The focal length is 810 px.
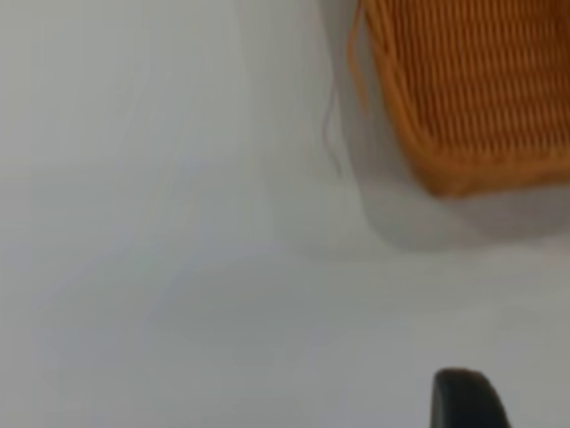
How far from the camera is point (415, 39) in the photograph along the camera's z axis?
1.977 ft

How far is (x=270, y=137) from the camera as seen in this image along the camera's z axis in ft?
1.849

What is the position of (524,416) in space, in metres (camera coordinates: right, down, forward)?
(0.141, 0.120, 0.479)

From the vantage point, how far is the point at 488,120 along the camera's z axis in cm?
57.2

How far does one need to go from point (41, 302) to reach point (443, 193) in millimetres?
262

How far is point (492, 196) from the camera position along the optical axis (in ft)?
1.789

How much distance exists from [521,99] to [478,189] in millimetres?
102

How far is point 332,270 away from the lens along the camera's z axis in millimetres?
519

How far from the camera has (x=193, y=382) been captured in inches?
19.05

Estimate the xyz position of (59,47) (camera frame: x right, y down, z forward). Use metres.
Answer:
(-0.162, -0.120, 0.594)

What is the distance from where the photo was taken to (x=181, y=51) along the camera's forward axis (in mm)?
595

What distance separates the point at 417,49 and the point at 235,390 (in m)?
0.283

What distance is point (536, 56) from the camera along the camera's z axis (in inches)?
23.58

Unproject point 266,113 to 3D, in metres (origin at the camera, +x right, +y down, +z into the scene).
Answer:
(-0.013, -0.071, 0.572)

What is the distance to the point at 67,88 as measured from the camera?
0.578 metres

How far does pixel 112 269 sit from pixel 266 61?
0.190 metres

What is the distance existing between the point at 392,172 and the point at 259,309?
134 mm

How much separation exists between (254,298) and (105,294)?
0.093 meters
